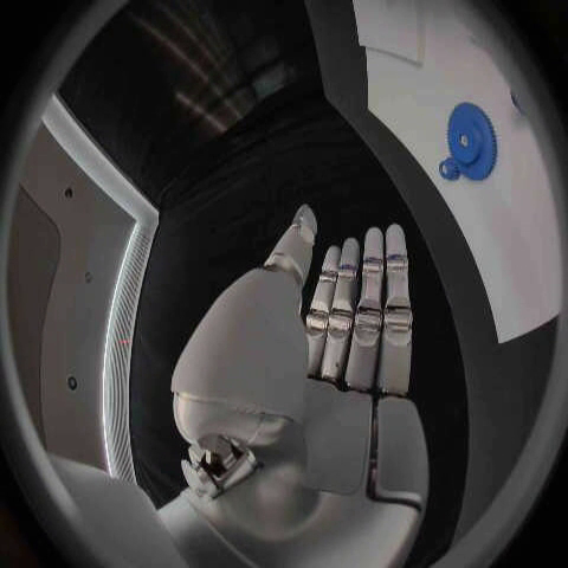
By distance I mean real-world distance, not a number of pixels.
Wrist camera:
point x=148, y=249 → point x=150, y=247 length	3.2 cm
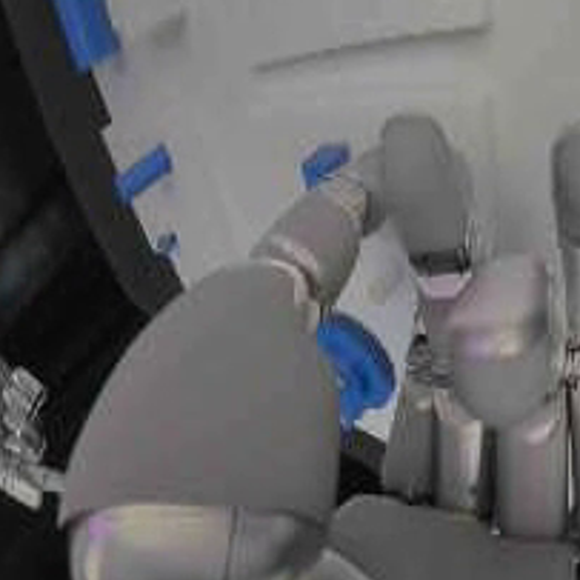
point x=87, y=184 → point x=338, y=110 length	55.7 cm
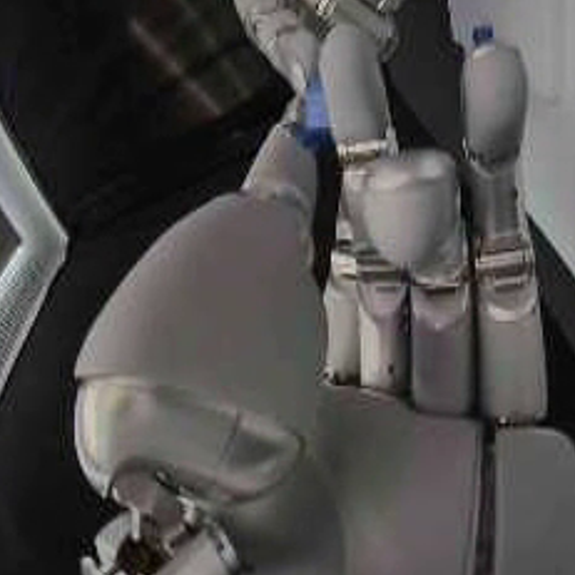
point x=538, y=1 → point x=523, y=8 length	1.8 cm
